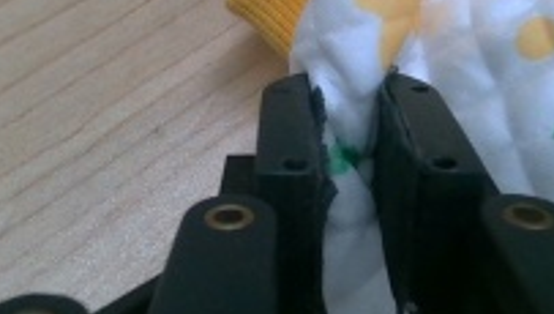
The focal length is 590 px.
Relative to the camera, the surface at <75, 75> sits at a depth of 13 cm.
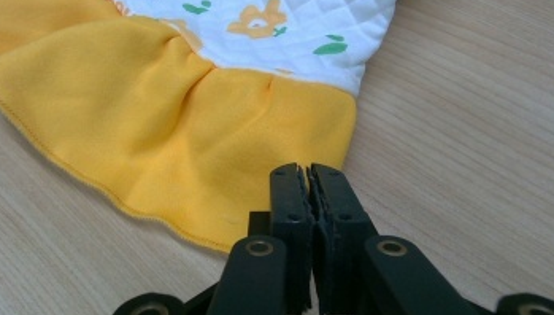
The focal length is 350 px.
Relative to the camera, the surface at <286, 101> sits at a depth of 14 cm.
